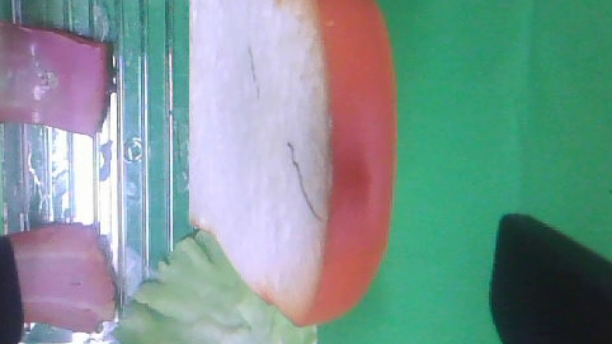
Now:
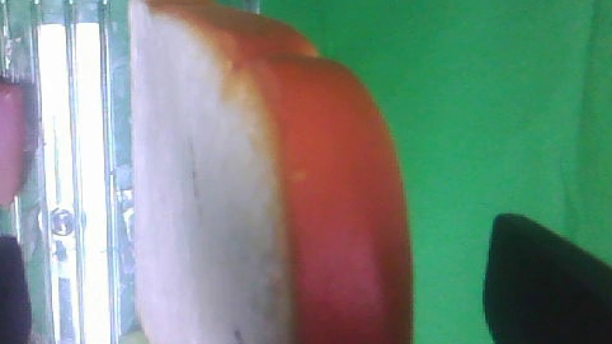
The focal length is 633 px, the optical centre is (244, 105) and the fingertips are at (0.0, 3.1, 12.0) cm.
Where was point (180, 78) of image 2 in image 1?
[242, 8]
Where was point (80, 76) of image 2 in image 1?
[150, 38]
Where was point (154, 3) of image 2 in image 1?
out of view
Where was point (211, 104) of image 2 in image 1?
[268, 12]
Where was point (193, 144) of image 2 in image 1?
[252, 48]
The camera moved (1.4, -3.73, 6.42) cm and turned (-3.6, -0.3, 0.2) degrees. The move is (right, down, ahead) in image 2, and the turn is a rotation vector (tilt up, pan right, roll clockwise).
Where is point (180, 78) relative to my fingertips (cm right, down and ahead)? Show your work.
Same point in image 1: (242, 8)
Lens distortion: small
With the camera's turn undone = (242, 8) rotated by (3.6, 0.3, -0.2) degrees = (245, -33)
Shift in y = -33 − 78 = -111 px
Pixels from centre = -33 − 105 = -138 px
Depth = (focal length × move down − pixels from centre × move ahead) ÷ shift = (633 × (-3.73) − (-138) × 6.42) ÷ (-111) = (-2361.09 − (-885.96)) ÷ (-111) = -1475.13 ÷ (-111) = 13.3 cm
Right of the camera = (x − centre x) × depth ÷ focal length = (180 − 244) × 13.3 ÷ 633 = -1.3 cm
Down from the camera = (y − centre y) × depth ÷ focal length = (78 − 105) × 13.3 ÷ 633 = -0.6 cm
From the fingertips = (right, down, depth) − fingertips = (-1.3, -0.6, 13.3) − (0.0, 3.1, 12.0) = (-1.3, -3.7, 1.3) cm
Between the fingers? no
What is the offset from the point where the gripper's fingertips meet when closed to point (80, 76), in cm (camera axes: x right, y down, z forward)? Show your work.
Same point in image 1: (150, 38)
Lens distortion: small
With the camera's turn undone = (150, 38) rotated by (3.6, 0.3, -0.2) degrees = (152, -2)
Shift in y = -2 − 76 = -78 px
Pixels from centre = -2 − 105 = -107 px
Depth = (focal length × move down − pixels from centre × move ahead) ÷ shift = (633 × (-3.73) − (-107) × 6.42) ÷ (-78) = (-2361.09 − (-686.94)) ÷ (-78) = -1674.15 ÷ (-78) = 21.5 cm
Right of the camera = (x − centre x) × depth ÷ focal length = (80 − 244) × 21.5 ÷ 633 = -5.6 cm
Down from the camera = (y − centre y) × depth ÷ focal length = (76 − 105) × 21.5 ÷ 633 = -1.0 cm
From the fingertips = (right, down, depth) − fingertips = (-5.6, -1.0, 21.5) − (0.0, 3.1, 12.0) = (-5.6, -4.1, 9.5) cm
Between the fingers? no
